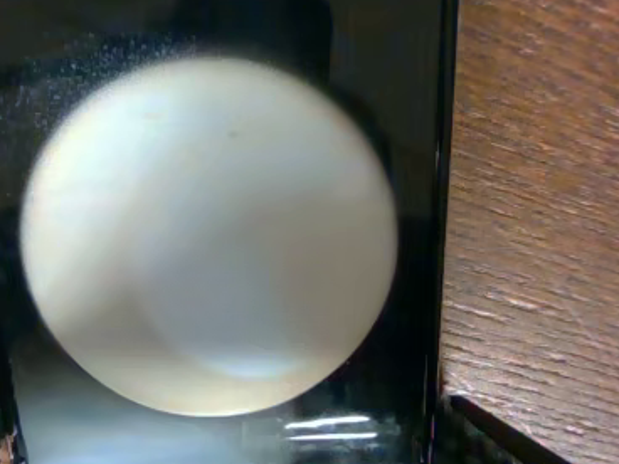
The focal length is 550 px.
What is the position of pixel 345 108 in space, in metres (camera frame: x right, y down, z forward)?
(0.005, -0.017, 0.078)

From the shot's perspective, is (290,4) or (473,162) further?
(473,162)

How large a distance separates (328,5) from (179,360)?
0.186ft

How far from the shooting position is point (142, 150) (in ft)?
0.242

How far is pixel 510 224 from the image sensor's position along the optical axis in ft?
0.328

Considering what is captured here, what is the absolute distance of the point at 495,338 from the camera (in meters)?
0.105

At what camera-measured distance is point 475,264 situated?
101 millimetres

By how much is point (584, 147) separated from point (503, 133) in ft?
0.046

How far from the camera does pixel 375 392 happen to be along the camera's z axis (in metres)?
0.093

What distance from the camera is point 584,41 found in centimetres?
9.4

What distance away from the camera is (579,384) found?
0.362 ft

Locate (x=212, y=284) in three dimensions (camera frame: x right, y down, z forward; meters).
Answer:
(-0.015, 0.008, 0.080)

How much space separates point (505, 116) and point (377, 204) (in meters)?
0.029

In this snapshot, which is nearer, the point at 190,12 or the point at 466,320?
the point at 190,12

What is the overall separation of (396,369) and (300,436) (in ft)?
0.065

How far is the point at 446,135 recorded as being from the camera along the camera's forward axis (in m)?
0.085

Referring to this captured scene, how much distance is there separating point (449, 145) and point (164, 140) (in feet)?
0.142

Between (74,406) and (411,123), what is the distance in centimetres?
6.9

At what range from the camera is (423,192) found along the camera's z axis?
85 mm

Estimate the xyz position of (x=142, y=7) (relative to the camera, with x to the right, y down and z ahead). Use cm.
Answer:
(-2.3, -3.1, 7.2)

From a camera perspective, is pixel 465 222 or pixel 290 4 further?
pixel 465 222
